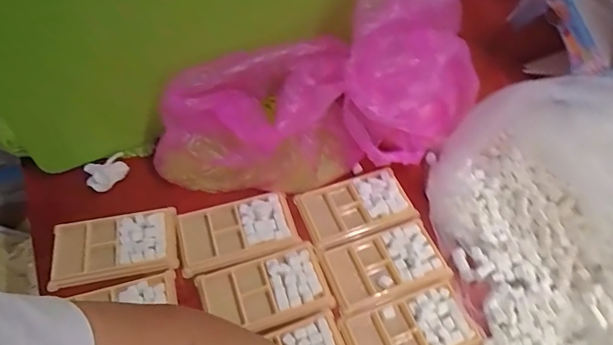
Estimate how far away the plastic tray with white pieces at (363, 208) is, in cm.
56.0
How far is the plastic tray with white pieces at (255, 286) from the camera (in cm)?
49.3
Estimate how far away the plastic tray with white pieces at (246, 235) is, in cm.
53.3
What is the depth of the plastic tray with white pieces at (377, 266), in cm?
51.5
